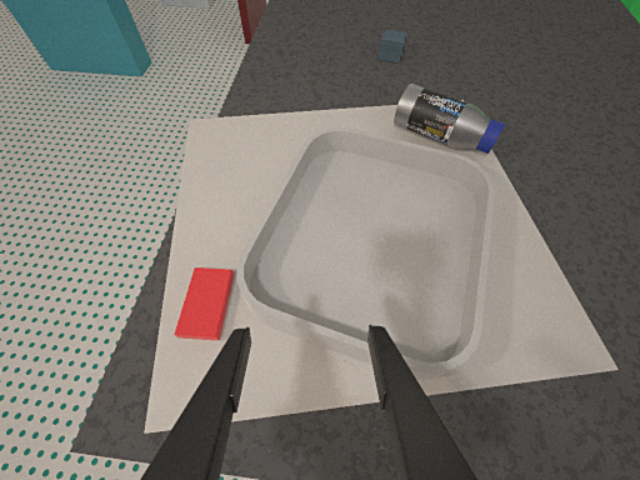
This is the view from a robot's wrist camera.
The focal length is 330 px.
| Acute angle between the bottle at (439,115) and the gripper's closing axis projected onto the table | 34 deg |
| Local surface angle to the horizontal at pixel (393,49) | 90 deg |
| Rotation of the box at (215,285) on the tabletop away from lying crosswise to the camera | 86 deg |
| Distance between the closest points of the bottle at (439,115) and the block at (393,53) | 4 inches |
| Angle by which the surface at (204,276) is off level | 0 deg |
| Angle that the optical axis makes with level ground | 58 deg |
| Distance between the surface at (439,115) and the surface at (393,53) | 6 inches |
